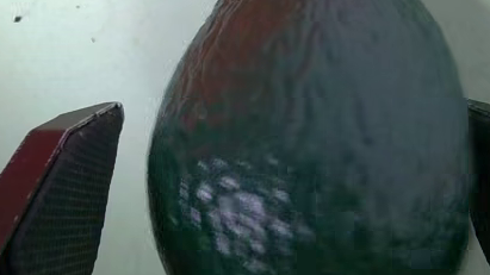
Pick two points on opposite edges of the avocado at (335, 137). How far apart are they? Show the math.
True size ~ 5.2 cm
Endpoints: (152, 137), (469, 137)
Size in the image = 469 - 152 = 317 px
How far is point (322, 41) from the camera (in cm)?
7.1
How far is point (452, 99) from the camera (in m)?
0.074
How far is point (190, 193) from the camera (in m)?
0.069
